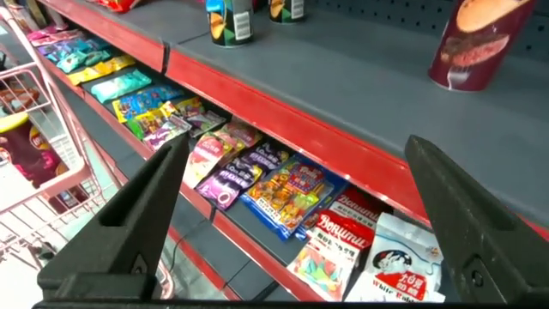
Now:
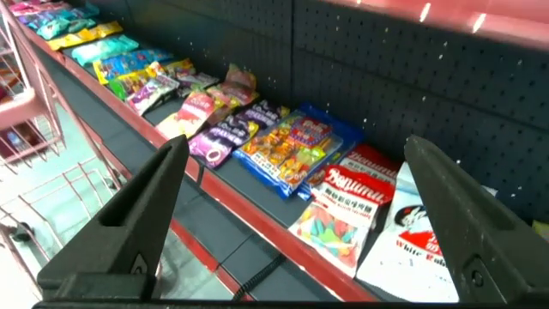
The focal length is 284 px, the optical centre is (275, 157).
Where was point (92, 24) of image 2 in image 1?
[107, 57]
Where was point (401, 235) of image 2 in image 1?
[377, 276]
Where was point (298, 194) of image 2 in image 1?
[296, 235]
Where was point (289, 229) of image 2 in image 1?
[287, 267]
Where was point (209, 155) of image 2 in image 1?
[220, 198]
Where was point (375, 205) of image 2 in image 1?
[357, 250]
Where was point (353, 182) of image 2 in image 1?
[341, 228]
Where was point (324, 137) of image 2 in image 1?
[318, 183]
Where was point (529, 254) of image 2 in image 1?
on the gripper
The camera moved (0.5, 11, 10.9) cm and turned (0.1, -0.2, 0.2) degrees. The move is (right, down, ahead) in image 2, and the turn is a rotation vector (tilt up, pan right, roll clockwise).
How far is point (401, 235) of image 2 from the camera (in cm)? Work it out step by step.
In image 1: (377, 276)
Lens distortion: small
Without the rotation = (377, 276) rotated by (-0.1, 0.2, -0.2) degrees = (379, 276)
Disparity in y = 276 - 235 = 41 px
Pixels from centre = 276 - 157 = 119 px
Depth = (focal length * move down - pixels from centre * move ahead) / disparity = (284 * 11 - 119 * 10.9) / 41 = (3124 - 1297.1) / 41 = 1826.9 / 41 = 44.6 cm
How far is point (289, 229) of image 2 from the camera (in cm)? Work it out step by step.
In image 1: (287, 267)
Lens distortion: small
Without the rotation = (287, 267) rotated by (-0.1, 0.2, -0.2) degrees = (288, 268)
Disparity in y = 268 - 229 = 39 px
Pixels from centre = 268 - 157 = 111 px
Depth = (focal length * move down - pixels from centre * move ahead) / disparity = (284 * 11 - 111 * 10.9) / 39 = (3124 - 1209.9) / 39 = 1914.1 / 39 = 49.1 cm
